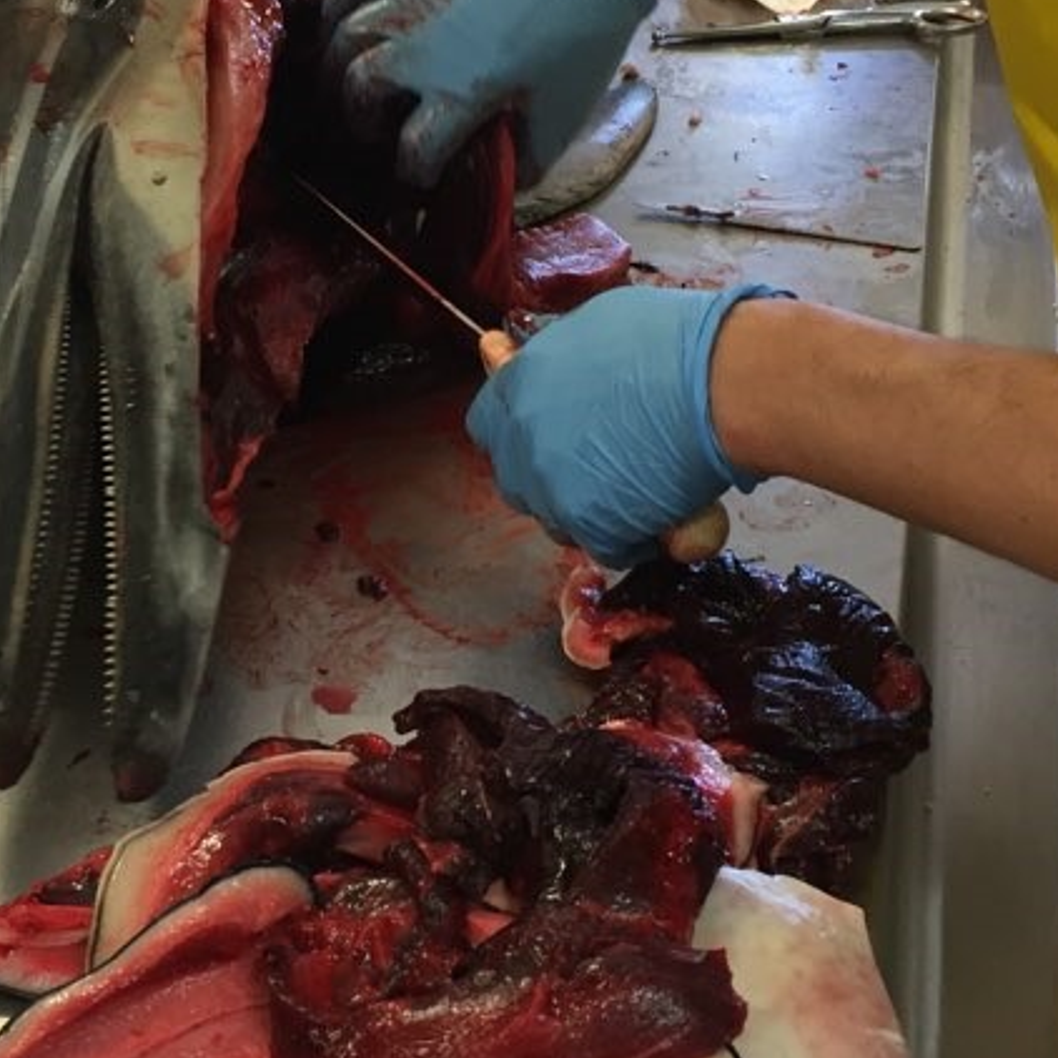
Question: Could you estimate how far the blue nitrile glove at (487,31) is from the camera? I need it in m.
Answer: 1.553 m.

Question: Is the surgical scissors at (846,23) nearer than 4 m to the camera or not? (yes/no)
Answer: Yes.

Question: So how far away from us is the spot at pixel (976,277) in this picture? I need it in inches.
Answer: 67.2 in.

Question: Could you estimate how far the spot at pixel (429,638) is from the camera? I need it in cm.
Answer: 140.7 cm.

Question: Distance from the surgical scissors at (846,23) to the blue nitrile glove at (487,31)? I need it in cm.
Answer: 49.3 cm.

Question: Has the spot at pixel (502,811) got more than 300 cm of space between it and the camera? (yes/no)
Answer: No.

